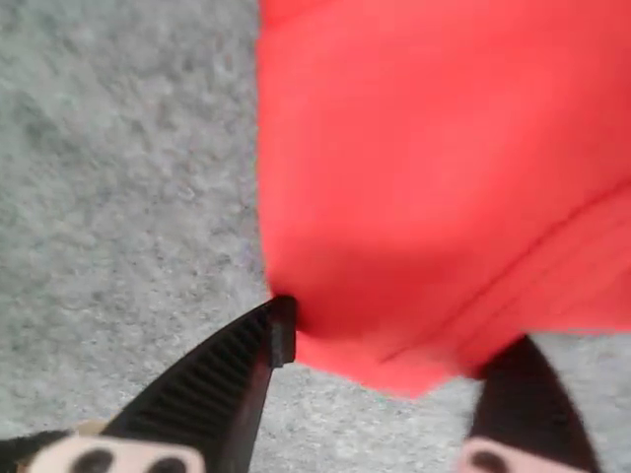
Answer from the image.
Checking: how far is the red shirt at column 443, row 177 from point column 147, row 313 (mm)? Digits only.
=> 86
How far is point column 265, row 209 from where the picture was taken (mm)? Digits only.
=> 102
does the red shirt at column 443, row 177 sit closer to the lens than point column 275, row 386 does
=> yes
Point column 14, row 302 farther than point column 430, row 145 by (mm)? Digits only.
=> 34
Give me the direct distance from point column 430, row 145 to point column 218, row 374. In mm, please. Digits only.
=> 66
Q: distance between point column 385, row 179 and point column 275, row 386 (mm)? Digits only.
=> 81
